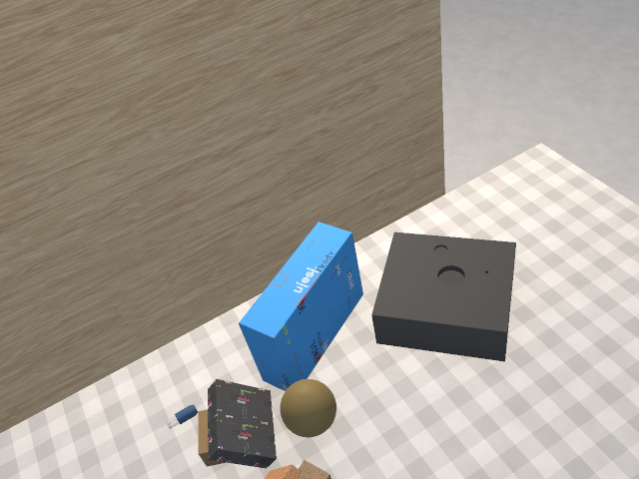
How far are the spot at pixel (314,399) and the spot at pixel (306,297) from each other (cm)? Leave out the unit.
12.8
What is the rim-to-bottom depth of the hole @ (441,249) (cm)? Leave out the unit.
0.4
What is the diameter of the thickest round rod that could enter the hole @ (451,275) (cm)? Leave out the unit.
3.8
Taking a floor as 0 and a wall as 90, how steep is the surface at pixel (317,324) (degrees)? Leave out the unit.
90
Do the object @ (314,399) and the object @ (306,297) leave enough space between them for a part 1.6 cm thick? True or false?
false
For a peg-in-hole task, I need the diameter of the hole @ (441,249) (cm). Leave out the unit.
2.0
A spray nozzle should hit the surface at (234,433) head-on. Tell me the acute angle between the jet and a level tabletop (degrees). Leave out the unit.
48
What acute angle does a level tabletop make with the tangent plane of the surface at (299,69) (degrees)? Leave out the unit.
90
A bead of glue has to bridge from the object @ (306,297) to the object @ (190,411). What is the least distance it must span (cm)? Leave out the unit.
9.9
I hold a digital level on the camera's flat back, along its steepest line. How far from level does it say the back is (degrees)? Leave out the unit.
45
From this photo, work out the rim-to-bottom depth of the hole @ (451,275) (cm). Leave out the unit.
1.1
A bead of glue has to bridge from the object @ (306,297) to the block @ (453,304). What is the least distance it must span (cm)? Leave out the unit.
3.9
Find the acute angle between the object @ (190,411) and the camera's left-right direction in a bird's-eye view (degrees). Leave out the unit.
31
